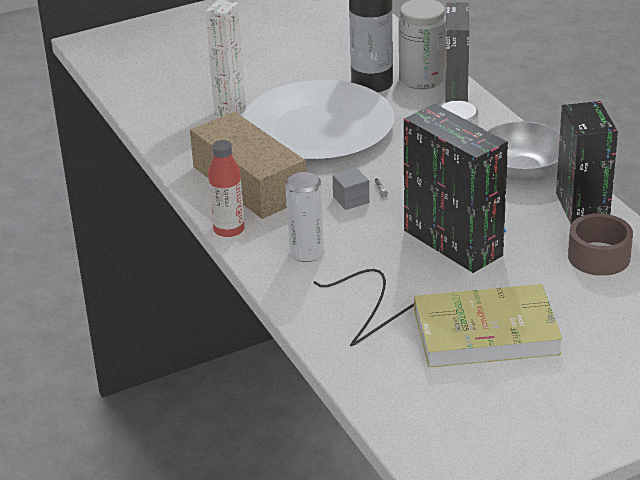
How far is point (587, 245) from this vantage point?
2.247 meters

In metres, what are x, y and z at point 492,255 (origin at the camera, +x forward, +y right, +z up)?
(2.294, 0.259, -0.023)

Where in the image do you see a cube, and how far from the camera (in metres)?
(351, 188), 2.410 metres

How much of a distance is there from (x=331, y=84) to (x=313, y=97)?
0.140 ft

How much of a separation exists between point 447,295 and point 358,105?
58.7 cm

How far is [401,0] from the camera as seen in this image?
5.019 m

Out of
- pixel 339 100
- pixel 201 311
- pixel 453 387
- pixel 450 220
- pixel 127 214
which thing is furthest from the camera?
pixel 201 311

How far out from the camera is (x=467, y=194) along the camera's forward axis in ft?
7.258

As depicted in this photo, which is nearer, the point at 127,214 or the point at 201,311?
the point at 127,214

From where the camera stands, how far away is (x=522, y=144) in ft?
8.347

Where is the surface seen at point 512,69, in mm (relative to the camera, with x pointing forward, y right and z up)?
(4620, 583, 516)

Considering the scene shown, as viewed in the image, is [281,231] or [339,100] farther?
[339,100]

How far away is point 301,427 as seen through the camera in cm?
335.9

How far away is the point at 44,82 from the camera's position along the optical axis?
4.656m

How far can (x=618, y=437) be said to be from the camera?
1983mm

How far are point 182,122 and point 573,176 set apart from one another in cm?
72.1

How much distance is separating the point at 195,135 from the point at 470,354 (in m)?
0.655

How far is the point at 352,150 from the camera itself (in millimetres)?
2538
